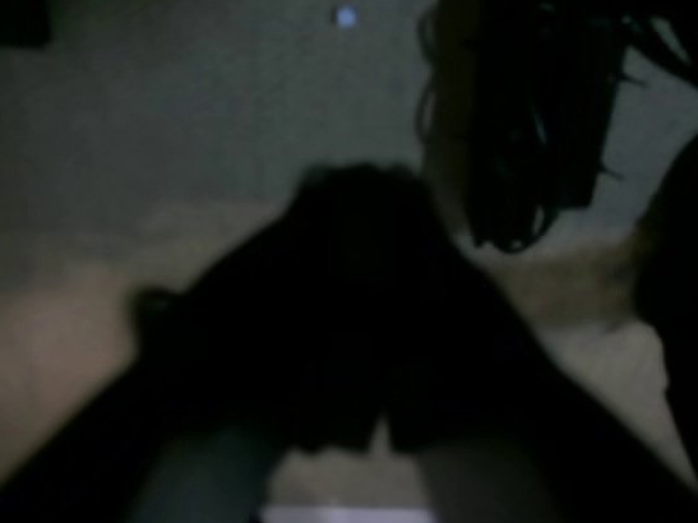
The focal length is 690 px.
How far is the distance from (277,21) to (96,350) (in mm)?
458

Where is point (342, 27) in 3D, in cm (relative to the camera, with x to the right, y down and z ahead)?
(-0.5, -19.6, 57.7)

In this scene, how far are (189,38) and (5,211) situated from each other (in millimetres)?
281

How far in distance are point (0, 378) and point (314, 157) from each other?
1.679ft

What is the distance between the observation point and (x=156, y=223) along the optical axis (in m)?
0.705

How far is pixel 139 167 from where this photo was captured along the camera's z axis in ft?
2.187

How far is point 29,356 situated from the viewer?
2.725ft

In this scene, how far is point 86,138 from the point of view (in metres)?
0.650

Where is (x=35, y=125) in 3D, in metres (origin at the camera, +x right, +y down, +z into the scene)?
(-0.294, -0.127, 0.646)

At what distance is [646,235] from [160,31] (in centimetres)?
49.9

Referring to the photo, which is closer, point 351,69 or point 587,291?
point 351,69

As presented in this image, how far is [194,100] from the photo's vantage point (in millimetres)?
623

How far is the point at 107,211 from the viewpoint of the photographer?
699mm

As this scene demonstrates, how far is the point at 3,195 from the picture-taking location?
2.279ft

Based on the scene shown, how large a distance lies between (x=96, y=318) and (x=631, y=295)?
59.0 cm

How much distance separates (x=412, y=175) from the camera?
65.7cm

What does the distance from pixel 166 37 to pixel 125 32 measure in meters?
0.035

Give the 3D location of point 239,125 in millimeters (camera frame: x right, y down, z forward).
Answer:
(-101, -125, 635)

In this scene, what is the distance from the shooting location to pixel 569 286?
29.02 inches
